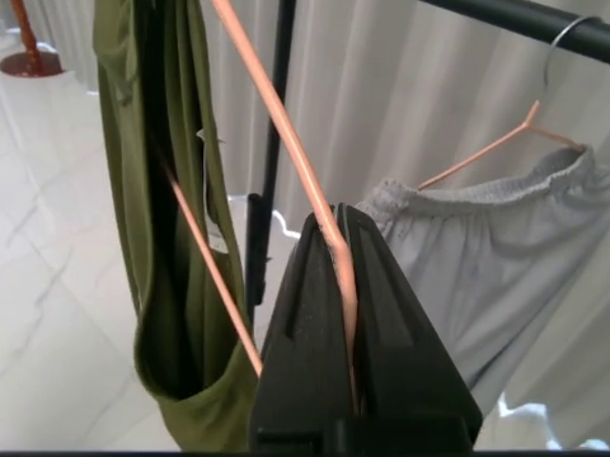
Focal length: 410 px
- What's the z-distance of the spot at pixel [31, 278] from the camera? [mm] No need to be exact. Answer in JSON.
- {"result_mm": 1439}
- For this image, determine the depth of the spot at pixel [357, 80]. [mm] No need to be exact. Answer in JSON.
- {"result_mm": 1171}
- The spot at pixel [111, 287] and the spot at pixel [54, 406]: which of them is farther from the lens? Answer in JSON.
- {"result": "spot at pixel [111, 287]"}
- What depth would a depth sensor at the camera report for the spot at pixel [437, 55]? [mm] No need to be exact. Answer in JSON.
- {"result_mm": 1009}
